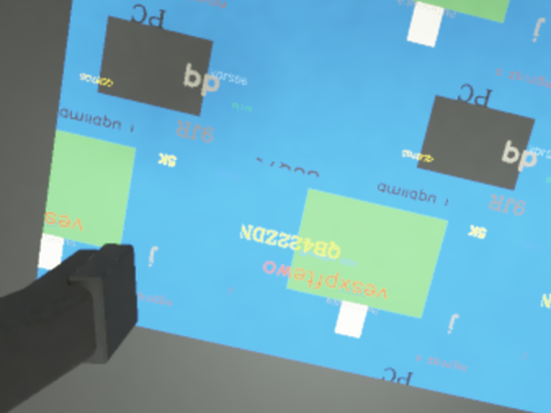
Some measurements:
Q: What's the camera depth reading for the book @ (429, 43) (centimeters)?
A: 17.1 cm.
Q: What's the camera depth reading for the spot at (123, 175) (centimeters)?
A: 19.6 cm.
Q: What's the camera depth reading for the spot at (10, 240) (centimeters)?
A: 21.9 cm.
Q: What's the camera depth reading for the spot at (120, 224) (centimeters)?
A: 20.0 cm.
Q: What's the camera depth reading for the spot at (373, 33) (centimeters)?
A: 17.2 cm.
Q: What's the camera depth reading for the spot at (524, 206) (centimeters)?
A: 18.0 cm.
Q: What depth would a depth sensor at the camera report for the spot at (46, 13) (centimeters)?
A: 19.5 cm.
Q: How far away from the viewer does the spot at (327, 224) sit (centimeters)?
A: 19.1 cm.
